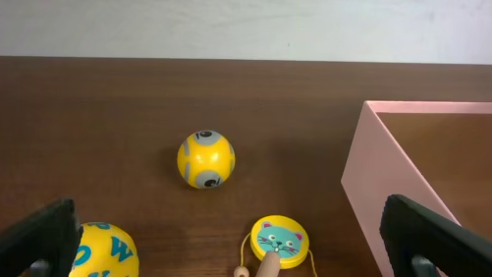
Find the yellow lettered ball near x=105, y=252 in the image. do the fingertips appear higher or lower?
higher

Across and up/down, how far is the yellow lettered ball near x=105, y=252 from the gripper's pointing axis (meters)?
left 0.083 m, then down 0.109 m

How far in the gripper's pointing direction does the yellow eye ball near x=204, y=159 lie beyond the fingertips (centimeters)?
17.8 cm

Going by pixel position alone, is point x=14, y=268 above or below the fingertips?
below

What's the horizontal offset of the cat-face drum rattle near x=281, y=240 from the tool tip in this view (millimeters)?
right 41 mm

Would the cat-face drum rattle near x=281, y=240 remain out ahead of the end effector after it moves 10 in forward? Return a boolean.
false

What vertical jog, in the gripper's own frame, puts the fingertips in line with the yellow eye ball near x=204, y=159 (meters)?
down 0.112 m

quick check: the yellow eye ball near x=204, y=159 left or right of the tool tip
left

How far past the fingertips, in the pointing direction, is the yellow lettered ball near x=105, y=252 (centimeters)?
7.2 cm

